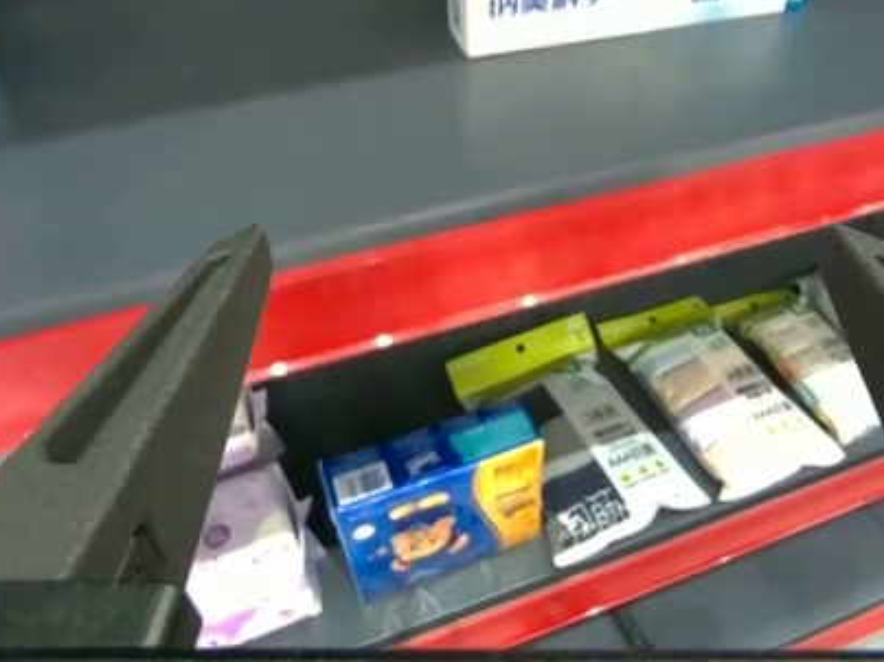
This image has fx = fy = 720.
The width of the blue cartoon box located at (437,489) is six inches.
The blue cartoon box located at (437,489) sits twenty-one inches from the camera.
